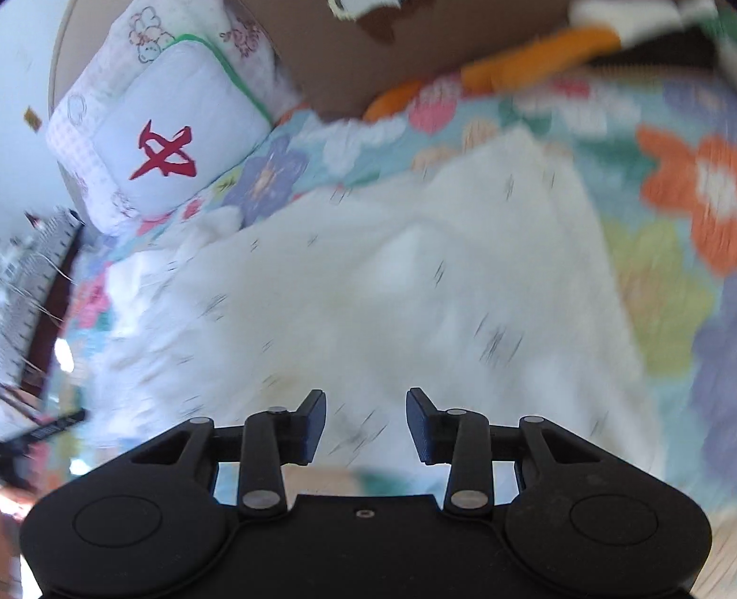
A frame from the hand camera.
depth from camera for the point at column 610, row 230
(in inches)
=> 8.5 in
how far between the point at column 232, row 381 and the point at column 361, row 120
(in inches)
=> 13.1 in
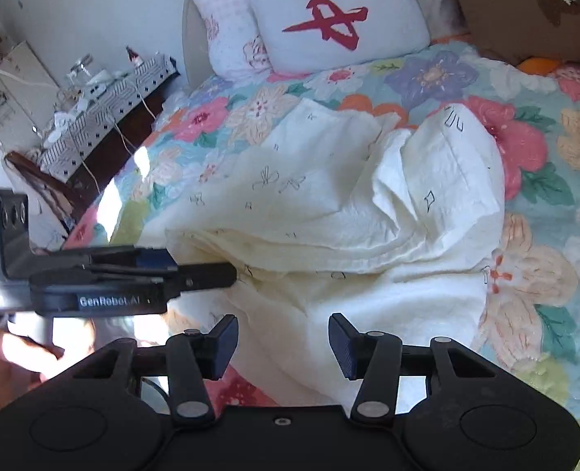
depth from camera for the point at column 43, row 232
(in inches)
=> 60.9 in
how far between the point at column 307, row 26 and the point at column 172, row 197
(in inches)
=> 16.1 in
